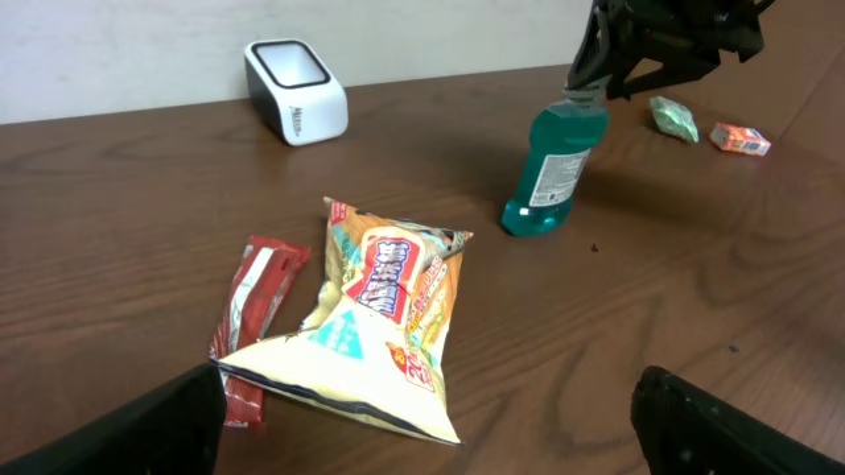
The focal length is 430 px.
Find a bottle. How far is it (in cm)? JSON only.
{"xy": [568, 129], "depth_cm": 35.9}
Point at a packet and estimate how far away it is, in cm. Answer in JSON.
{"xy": [357, 364], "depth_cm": 24.1}
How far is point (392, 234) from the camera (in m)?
0.317
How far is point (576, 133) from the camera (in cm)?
36.1
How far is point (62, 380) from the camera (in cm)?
26.2
